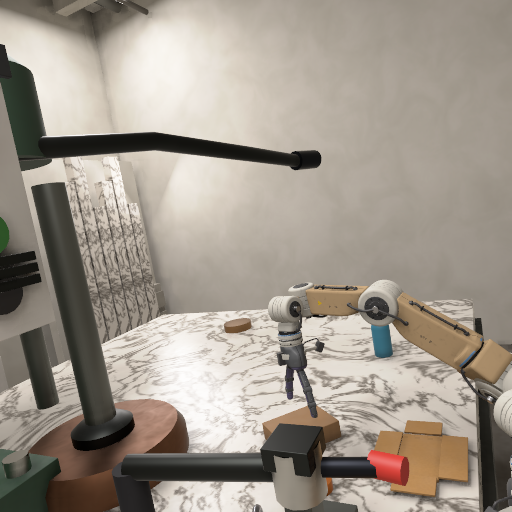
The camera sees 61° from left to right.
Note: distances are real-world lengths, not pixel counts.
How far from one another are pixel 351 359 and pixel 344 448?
630 mm

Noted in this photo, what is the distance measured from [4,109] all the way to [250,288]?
3.898 meters

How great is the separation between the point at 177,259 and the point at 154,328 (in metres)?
2.283

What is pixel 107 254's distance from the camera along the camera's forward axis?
429.2 centimetres

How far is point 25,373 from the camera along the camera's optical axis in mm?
3882

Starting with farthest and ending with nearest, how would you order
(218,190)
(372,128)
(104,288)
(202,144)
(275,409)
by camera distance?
(218,190)
(104,288)
(372,128)
(202,144)
(275,409)

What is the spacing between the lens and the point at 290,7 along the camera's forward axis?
4029mm

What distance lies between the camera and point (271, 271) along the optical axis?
4603 millimetres

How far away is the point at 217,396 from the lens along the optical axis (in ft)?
5.390

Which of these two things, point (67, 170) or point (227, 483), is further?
point (67, 170)

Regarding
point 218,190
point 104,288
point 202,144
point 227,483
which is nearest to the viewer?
point 227,483

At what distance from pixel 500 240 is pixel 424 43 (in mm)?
1761

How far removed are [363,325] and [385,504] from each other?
4.216 ft

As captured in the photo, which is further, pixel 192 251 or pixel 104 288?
pixel 192 251

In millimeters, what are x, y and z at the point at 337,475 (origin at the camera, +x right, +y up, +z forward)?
(146, -392, 774)

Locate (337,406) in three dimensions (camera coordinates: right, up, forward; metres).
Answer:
(0.264, -0.488, 1.405)

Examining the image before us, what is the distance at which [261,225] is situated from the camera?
4.557 metres

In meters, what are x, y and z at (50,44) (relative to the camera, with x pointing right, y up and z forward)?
(-2.131, 2.193, 4.491)

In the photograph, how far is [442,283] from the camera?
388.1 centimetres

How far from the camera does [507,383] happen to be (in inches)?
33.29

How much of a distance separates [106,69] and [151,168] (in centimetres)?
128.1

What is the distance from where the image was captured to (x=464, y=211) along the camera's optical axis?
12.141 ft

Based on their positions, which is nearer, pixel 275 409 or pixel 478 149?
pixel 275 409
